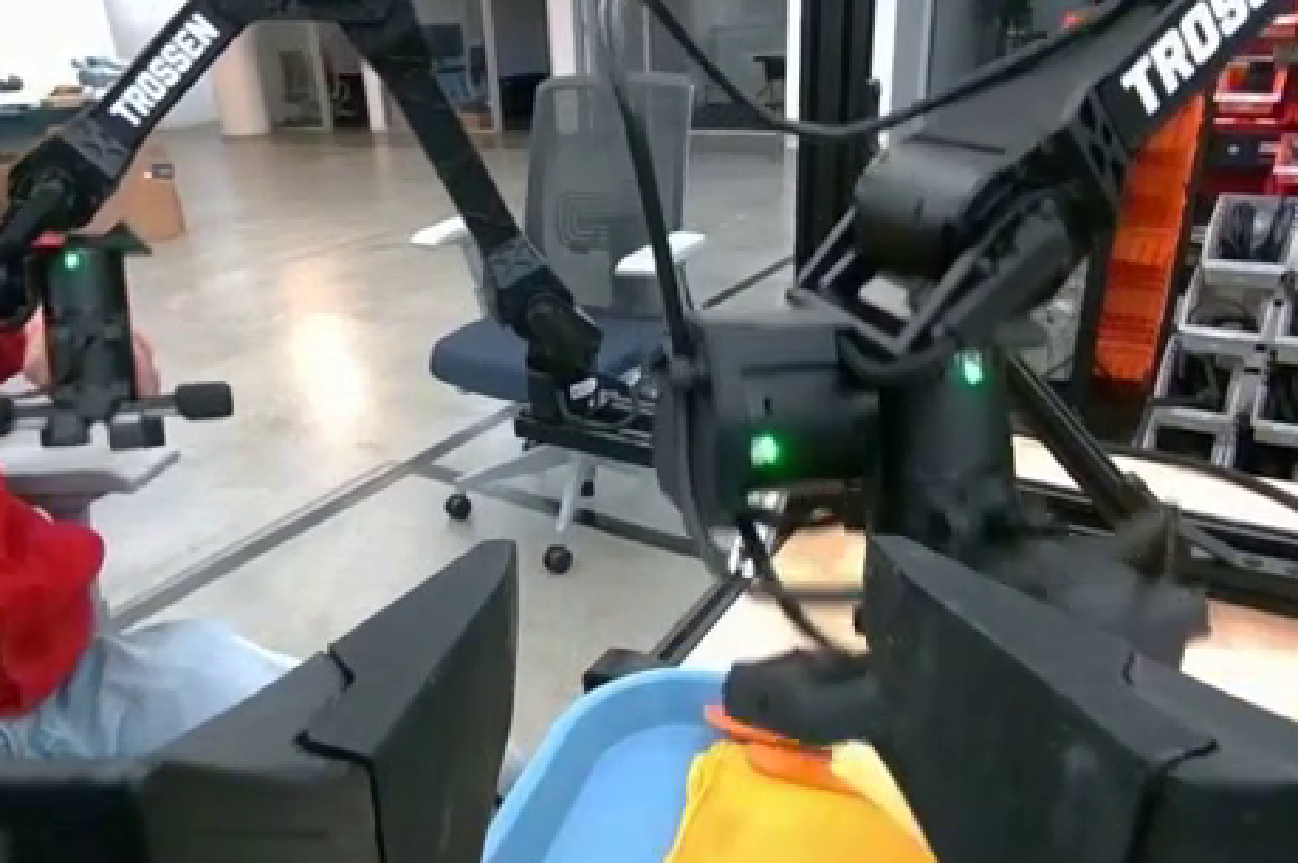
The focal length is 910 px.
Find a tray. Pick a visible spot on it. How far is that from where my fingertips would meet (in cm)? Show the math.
Where the fingertips would meet: pixel (689, 570), depth ≈ 10.9 cm
Tray: pixel (591, 810), depth ≈ 42.5 cm
Ahead = object depth − fingertip depth = 42.5 − 10.9 = 31.6 cm
Right of the fingertips ≈ -1.5 cm
Down from the fingertips ≈ 16.7 cm
Total distance = √(ahead² + right² + down²) = √(31.6² + (-1.5)² + 16.7²) = 35.8 cm
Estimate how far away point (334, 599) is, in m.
2.06
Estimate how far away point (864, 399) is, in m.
0.33
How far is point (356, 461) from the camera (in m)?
2.72
